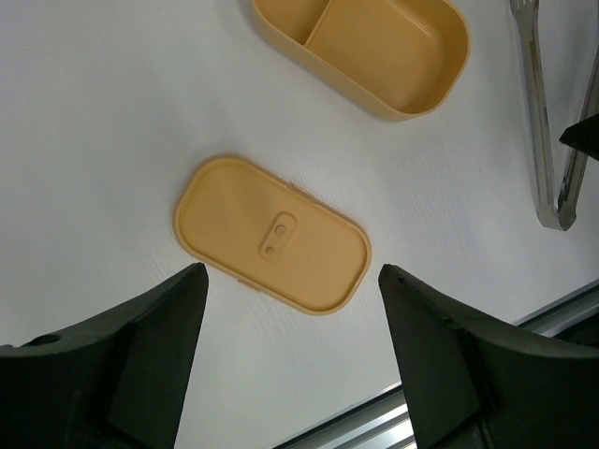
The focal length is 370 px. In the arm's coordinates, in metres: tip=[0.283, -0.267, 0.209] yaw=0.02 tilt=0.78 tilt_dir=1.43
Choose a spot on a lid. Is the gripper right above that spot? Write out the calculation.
Lid: pixel (246, 222)
Going straight down, the gripper lands at: (266, 229)
Error right in the picture ≈ -0.018 m
Error up in the picture ≈ 0.006 m
Picture right, in the arm's axes = (cos(yaw), sin(yaw)) = (cos(0.02), sin(0.02)) = (1.000, 0.020)
Picture up, in the arm's axes = (-sin(yaw), cos(yaw)) = (-0.020, 1.000)
Move = error right * picture right + error up * picture up = -0.018 * (1.000, 0.020) + 0.006 * (-0.020, 1.000) = (-0.018, 0.006) m
Target = tip + move = (0.283, -0.267) + (-0.018, 0.006) = (0.265, -0.261) m
Distance to move = sqrt((-0.018)^2 + 0.006^2) = 0.019 m
Lined up (within 0.02 m)? 0.019 < 0.02, so yes
